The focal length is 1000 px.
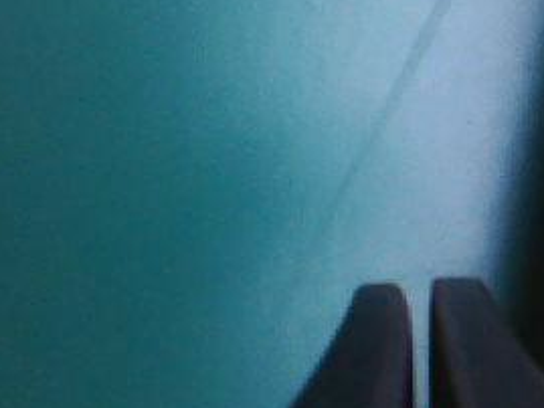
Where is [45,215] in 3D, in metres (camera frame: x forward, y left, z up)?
(0.232, 0.049, -0.002)

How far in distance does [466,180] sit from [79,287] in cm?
9.1

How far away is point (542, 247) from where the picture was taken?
0.24 metres

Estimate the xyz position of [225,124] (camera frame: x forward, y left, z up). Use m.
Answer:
(0.232, 0.011, 0.018)

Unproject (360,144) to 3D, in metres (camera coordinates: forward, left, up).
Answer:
(0.235, -0.021, 0.014)

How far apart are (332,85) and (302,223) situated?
33 mm

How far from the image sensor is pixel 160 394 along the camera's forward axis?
0.24 m

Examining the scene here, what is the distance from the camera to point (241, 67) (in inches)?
9.06

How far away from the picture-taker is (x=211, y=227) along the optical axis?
235mm

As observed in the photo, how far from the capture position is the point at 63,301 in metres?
0.23

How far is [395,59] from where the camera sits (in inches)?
9.15

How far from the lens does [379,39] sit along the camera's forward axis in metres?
0.23

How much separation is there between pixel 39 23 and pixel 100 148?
3.0cm

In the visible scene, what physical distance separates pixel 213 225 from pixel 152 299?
21 millimetres

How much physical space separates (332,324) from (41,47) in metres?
0.09

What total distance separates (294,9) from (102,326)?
8.3cm

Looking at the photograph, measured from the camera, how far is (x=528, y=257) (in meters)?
0.24

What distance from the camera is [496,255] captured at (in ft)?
0.79
